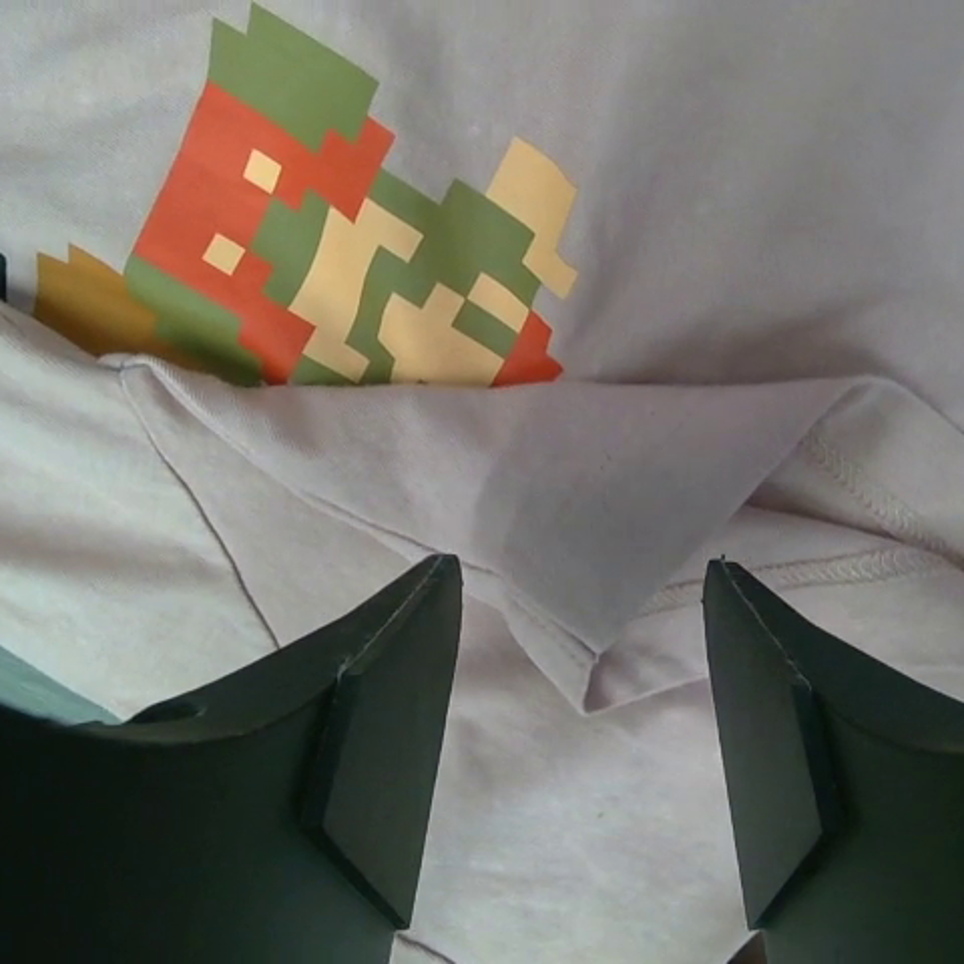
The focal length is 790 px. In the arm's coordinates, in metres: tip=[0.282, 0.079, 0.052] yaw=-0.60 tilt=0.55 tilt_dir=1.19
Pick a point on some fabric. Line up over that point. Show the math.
Fabric: pixel (846, 292)
Spot straight below the gripper: (594, 530)
Gap right in the picture ~ 0.049 m
Gap up in the picture ~ 0.051 m
Picture right, in the arm's axes = (cos(yaw), sin(yaw)) = (cos(-0.60), sin(-0.60)) = (0.825, -0.565)
Picture up, in the arm's axes = (-sin(yaw), cos(yaw)) = (0.565, 0.825)
Move = gap right * picture right + gap up * picture up = 0.049 * (0.825, -0.565) + 0.051 * (0.565, 0.825) = (0.069, 0.014) m
Goal = tip + move = (0.282, 0.079) + (0.069, 0.014) = (0.351, 0.093) m
Distance to move = sqrt(0.069**2 + 0.014**2) = 0.070 m
Lined up to begin with (within 0.02 m)? 0.070 >= 0.02, so no
